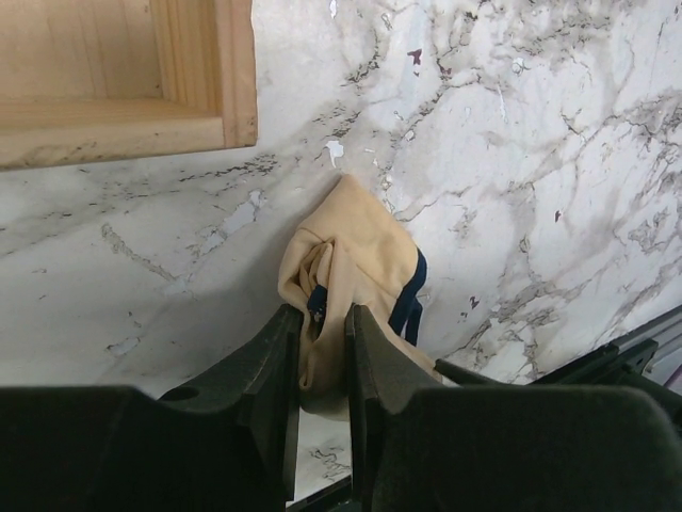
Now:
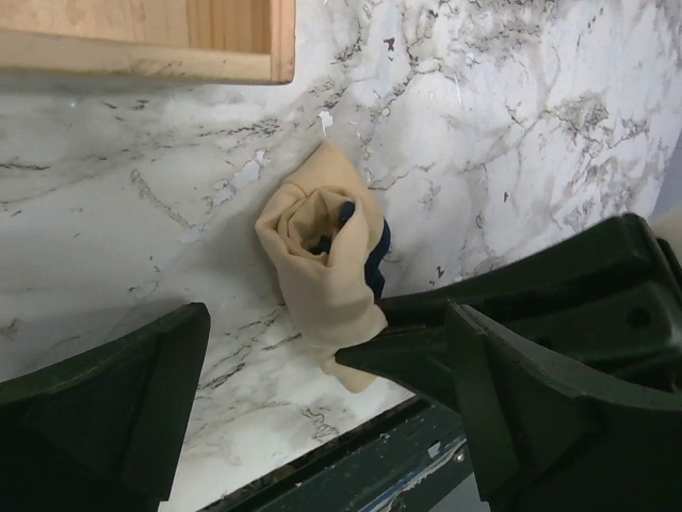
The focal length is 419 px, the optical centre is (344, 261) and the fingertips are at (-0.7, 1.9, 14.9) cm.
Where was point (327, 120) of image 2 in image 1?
[337, 149]
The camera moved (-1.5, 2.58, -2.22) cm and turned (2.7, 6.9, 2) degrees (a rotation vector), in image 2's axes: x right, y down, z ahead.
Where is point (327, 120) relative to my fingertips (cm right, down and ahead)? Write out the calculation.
In image 1: (337, 149)
Lens distortion: small
With the camera's turn undone = (337, 149) rotated by (-2.7, -6.9, -2) degrees = (283, 170)
Shift in y = 170 - 120 = 50 px
Pixels from centre = 170 - 261 = -91 px
Depth = (focal length * move down - pixels from centre * move ahead) / shift = (419 * 2.58 - (-91) * (-2.22)) / 50 = (1081.02 - 202.02) / 50 = 879 / 50 = 17.6 cm
Right of the camera = (x - centre x) * depth / focal length = (327 - 344) * 17.6 / 419 = -0.7 cm
Down from the camera = (y - centre y) * depth / focal length = (120 - 261) * 17.6 / 419 = -5.9 cm
Offset = (right, down, depth) - fingertips = (-0.7, -5.9, 17.6) - (-0.7, 1.9, 14.9) = (0.0, -7.8, 2.7) cm
If I closed now, would that point be between the fingertips? no
